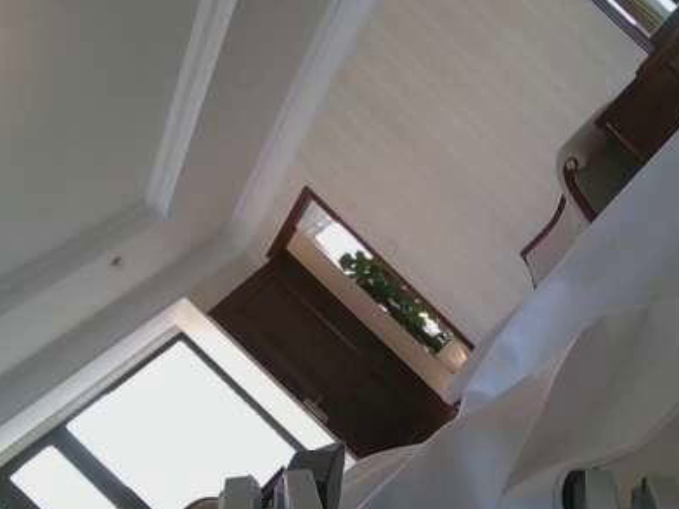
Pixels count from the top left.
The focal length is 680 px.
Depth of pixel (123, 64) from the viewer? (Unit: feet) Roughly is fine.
Roughly 11 feet
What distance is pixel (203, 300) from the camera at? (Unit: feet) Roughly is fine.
Roughly 18 feet
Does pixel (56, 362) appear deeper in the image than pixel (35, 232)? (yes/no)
Yes
